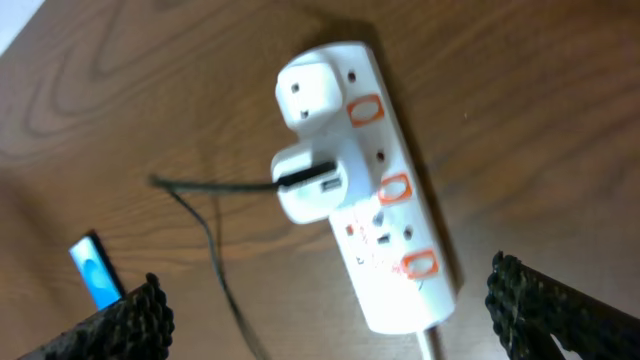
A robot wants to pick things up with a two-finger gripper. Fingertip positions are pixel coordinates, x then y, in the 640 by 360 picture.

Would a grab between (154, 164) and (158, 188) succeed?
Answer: No

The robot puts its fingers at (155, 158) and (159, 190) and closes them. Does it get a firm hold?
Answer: No

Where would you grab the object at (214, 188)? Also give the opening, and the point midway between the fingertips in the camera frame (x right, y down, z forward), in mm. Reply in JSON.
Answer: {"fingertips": [[197, 168], [202, 200]], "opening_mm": 32, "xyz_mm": [-115, 7, 319]}

